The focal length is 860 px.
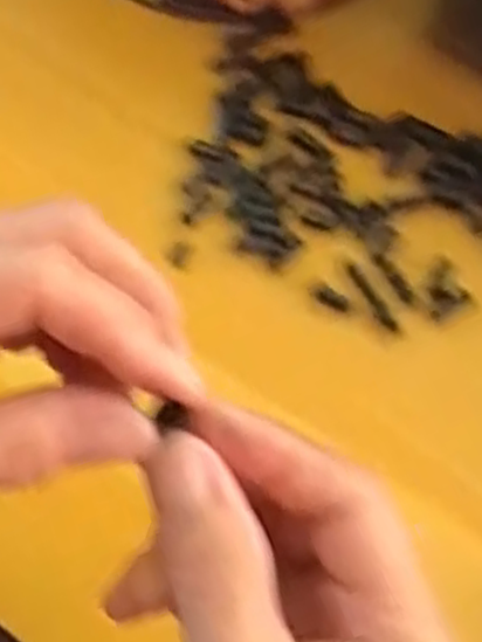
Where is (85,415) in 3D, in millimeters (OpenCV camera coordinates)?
(-36, 22, 199)

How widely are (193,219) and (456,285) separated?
0.346ft

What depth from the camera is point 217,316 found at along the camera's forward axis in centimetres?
33.2

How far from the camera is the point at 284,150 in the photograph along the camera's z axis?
1.165 feet

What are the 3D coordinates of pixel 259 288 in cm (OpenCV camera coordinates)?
(0.7, -1.3, 33.8)

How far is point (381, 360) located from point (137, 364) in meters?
0.161

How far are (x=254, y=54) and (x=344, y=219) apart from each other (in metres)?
0.084

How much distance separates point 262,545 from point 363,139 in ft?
0.683

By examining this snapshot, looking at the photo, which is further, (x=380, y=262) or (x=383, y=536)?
(x=380, y=262)

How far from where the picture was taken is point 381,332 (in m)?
0.342

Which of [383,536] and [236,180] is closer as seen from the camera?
[383,536]

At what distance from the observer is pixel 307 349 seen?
33.5cm

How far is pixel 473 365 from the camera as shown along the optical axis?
343mm

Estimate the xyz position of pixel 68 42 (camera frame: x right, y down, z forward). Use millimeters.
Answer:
(-74, -120, 354)

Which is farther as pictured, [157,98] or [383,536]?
[157,98]

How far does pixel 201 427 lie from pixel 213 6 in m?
0.220

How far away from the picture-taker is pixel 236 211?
34.3cm

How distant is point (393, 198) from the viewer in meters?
0.359

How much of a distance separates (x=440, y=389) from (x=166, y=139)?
0.473 feet

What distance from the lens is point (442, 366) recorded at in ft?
1.119

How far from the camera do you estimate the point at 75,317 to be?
0.188 m
